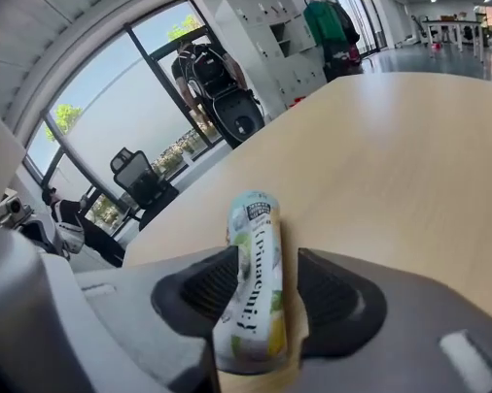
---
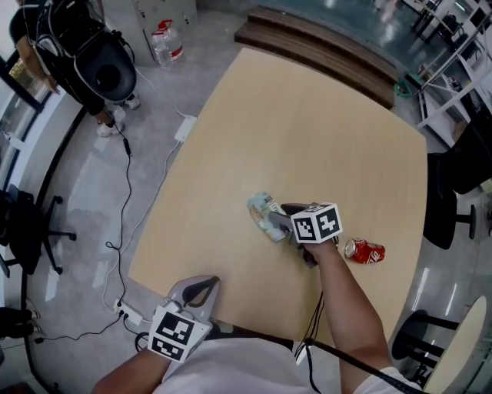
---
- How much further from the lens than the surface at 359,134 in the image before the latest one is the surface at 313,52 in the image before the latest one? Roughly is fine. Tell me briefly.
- Around 1006 millimetres, I think.
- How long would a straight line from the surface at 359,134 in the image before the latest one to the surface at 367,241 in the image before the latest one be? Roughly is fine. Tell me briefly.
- 177 millimetres or so.
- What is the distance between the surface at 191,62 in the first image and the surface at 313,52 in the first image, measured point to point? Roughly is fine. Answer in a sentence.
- The distance is about 1531 millimetres.
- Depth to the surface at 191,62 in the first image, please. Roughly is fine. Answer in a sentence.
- I'd estimate 792 millimetres.
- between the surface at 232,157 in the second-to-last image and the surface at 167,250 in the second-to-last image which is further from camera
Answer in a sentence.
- The more distant is the surface at 232,157 in the second-to-last image.
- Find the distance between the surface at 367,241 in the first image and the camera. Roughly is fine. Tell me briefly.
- Roughly 101 millimetres.
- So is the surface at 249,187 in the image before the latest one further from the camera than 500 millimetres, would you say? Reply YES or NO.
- NO
